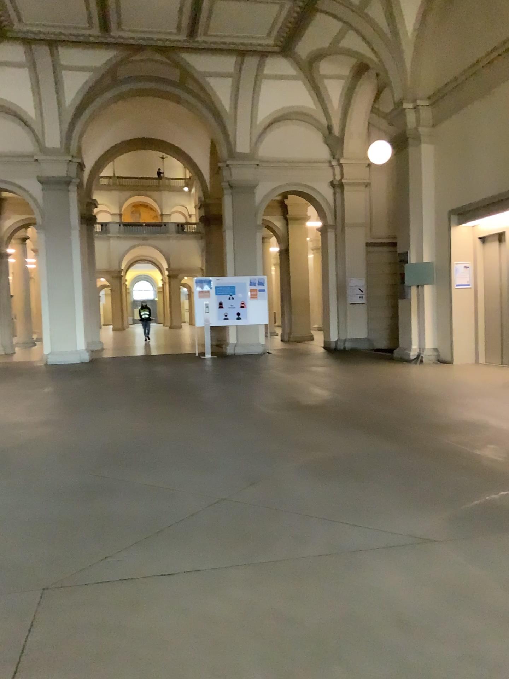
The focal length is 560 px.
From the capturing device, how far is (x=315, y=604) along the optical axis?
194cm

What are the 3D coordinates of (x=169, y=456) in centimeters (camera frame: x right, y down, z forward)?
(-59, 88, 400)

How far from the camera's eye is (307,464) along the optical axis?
372 cm

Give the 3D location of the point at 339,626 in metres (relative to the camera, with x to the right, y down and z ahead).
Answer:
(0.28, 0.94, 1.81)

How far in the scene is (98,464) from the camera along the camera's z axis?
385cm

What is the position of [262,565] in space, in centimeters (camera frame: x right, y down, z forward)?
(4, 93, 226)

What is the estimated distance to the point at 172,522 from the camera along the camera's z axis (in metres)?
2.75

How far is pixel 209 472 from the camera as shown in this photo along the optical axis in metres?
3.59

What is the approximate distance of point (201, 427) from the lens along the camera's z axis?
487cm

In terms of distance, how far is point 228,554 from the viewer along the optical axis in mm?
2365

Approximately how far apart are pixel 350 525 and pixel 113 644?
4.15 feet

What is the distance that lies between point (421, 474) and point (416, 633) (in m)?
1.72

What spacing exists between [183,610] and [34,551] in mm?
888

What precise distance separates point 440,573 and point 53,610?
4.66 feet

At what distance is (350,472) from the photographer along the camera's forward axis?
351 cm

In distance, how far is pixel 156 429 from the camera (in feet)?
15.8
